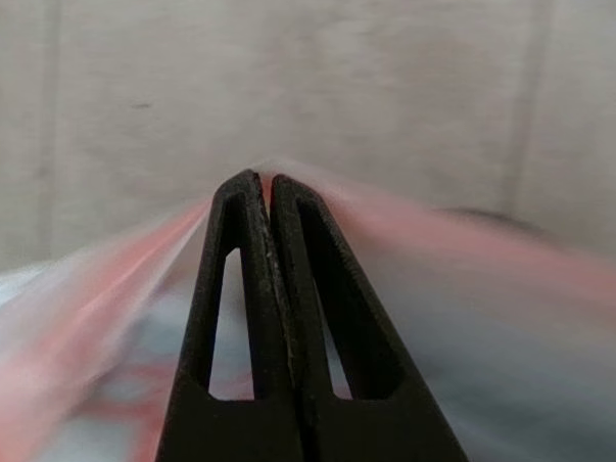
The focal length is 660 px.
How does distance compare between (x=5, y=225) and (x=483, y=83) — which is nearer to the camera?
(x=483, y=83)

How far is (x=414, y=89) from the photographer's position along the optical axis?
362 mm

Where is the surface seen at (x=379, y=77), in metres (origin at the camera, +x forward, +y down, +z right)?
(0.367, -0.084, 0.038)

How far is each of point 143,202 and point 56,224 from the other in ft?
0.255

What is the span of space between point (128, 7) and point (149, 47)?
0.097ft

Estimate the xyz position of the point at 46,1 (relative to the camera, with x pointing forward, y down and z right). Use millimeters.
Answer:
(425, -156, -178)

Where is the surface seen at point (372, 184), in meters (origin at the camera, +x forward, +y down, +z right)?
(0.380, -0.026, 0.035)

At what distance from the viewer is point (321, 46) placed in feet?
1.224

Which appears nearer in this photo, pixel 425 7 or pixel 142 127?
pixel 425 7

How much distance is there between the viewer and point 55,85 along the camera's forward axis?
43.6 centimetres

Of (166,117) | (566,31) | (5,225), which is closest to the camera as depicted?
(566,31)

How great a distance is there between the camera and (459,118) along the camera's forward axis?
0.358 metres

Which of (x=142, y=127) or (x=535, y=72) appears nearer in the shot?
(x=535, y=72)

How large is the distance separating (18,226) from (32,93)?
100 millimetres

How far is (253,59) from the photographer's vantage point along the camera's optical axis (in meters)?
0.388

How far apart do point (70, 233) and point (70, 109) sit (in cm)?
8.8

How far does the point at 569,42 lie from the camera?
33.4 cm

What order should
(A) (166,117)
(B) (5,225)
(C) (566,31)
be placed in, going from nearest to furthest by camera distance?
1. (C) (566,31)
2. (A) (166,117)
3. (B) (5,225)

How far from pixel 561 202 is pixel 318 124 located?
13.4cm

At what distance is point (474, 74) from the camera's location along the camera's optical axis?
351 millimetres

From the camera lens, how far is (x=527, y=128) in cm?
34.8

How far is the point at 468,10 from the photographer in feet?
1.136
